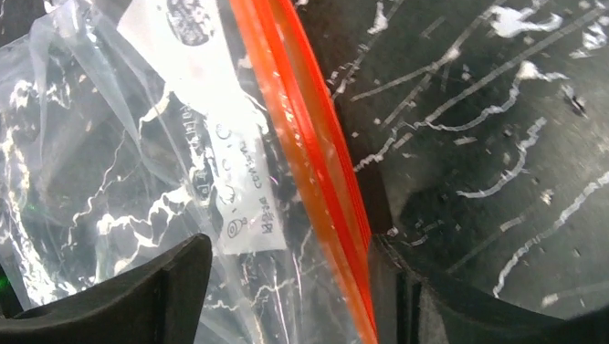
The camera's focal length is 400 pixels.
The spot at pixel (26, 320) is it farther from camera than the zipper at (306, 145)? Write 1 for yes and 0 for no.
0

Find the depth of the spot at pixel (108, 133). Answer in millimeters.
The camera is 239 millimeters from the spot at pixel (108, 133).

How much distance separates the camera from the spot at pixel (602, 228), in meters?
0.137 meters, roughly.

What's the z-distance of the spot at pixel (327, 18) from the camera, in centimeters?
Somewhere near 16.7 centimeters.

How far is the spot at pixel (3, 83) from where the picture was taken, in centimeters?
Somewhere near 27.5 centimeters.

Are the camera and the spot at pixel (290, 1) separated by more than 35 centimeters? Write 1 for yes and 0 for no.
0

